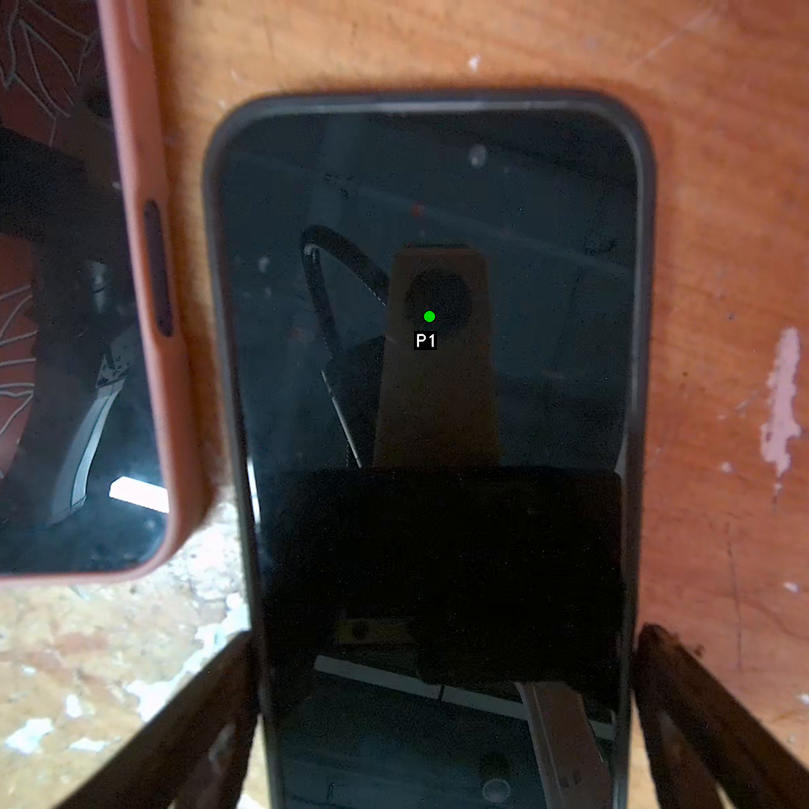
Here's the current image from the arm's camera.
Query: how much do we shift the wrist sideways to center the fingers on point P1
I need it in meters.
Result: Left: 0.003 m
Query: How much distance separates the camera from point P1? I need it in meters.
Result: 0.083 m
